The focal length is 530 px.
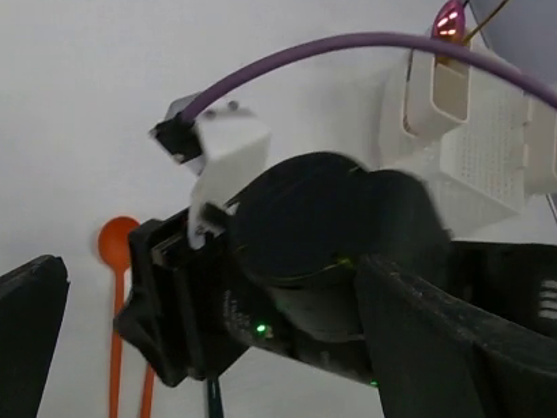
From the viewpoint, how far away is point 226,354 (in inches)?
12.26

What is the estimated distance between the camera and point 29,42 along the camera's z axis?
0.468 m

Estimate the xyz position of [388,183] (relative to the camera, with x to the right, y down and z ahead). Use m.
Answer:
(0.038, -0.009, 0.192)

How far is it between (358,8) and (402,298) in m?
0.676

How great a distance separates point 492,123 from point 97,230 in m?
0.497

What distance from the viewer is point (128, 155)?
485 mm

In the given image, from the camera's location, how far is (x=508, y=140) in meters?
0.645

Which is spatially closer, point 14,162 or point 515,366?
point 515,366

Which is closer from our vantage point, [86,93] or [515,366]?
[515,366]

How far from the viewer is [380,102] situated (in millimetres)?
685

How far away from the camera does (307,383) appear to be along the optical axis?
0.508 metres

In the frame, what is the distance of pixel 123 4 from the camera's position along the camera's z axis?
1.751 ft

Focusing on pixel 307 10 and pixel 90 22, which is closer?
pixel 90 22

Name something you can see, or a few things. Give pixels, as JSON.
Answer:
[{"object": "purple cable", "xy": [405, 42]}]

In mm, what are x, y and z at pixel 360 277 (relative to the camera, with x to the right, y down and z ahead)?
(23, 19, 155)

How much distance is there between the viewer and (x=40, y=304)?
0.419 feet

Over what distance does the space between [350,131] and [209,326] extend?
0.404m

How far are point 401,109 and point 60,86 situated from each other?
0.344 m
